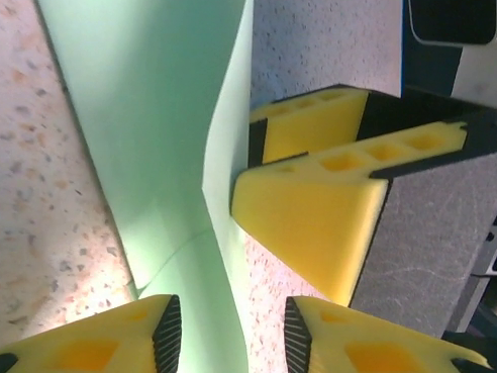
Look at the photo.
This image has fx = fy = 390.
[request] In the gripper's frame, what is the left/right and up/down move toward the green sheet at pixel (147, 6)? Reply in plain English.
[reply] The sideways and vertical offset from the gripper's axis to the green sheet at pixel (147, 6) is 2.5 centimeters to the left and 6.4 centimeters up.
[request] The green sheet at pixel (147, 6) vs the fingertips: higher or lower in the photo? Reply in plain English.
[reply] In the photo, the green sheet at pixel (147, 6) appears higher than the fingertips.
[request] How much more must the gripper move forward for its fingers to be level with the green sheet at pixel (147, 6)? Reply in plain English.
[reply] Depth-wise, along the approach, the green sheet at pixel (147, 6) lies in front of the fingers by 5.3 centimeters.
